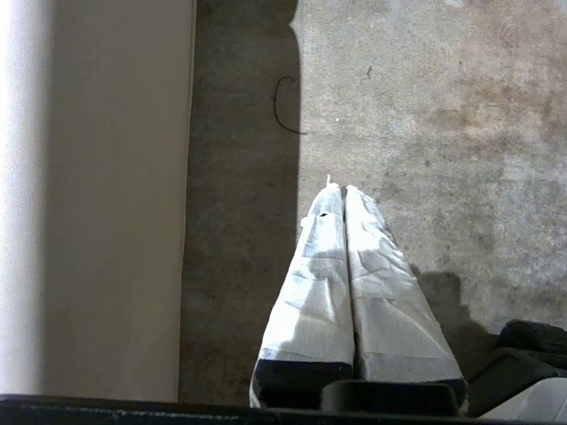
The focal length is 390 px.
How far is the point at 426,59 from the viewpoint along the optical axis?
59.1 centimetres

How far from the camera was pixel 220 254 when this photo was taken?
1.997 feet

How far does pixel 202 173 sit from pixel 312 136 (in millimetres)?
182

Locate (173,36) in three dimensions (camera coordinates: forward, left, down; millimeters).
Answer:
(377, 105, -169)

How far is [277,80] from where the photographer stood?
60.7 cm

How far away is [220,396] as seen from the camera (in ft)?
2.003

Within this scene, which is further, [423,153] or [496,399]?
[423,153]

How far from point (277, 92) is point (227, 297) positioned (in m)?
0.333

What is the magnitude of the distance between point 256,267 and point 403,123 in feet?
1.065

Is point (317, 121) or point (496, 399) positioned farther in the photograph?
point (317, 121)

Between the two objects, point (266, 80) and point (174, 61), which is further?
point (266, 80)

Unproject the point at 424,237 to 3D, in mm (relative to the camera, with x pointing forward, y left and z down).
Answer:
(590, -223, 40)

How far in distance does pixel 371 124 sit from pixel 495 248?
0.910 feet

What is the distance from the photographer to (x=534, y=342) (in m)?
0.498

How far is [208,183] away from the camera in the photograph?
0.610 m

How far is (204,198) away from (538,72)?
56.1cm

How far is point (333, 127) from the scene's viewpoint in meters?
0.600

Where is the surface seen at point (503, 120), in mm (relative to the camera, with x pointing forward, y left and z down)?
(582, -346, -145)

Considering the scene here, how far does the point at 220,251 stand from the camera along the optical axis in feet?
1.997

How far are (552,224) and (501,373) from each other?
1.044ft

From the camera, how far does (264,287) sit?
604mm
